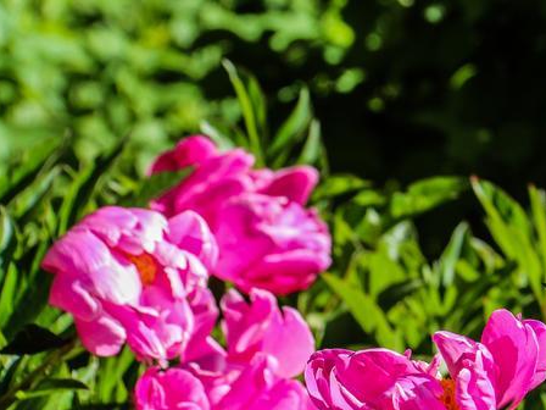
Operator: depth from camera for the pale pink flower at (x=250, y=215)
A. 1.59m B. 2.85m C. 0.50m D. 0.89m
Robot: A
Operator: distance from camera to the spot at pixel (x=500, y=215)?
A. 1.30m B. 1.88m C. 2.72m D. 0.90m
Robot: B
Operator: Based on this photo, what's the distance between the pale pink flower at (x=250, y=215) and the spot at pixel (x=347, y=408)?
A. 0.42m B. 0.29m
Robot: A
